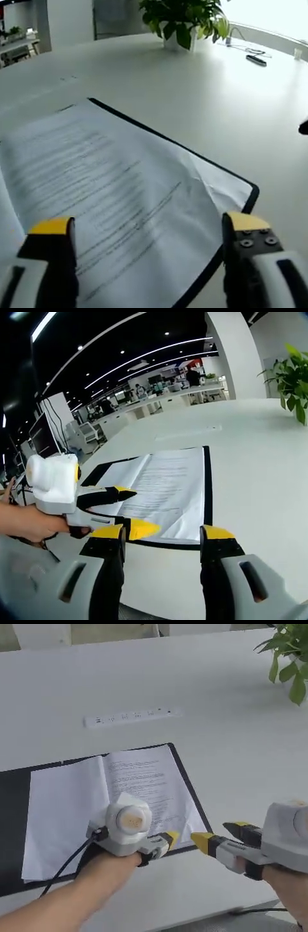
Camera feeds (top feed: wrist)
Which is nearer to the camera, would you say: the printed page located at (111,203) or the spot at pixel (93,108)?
The printed page located at (111,203) is in front.
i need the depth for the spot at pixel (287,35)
Its depth is about 53.7in.
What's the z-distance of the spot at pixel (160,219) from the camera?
Maybe 5.9in.
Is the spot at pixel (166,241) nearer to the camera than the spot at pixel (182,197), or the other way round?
Closer: the spot at pixel (166,241)
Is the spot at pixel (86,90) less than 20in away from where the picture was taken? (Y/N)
Y
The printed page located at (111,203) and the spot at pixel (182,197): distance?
That's roughly 2.5in.
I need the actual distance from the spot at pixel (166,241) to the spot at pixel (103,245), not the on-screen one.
I get 1.9in.
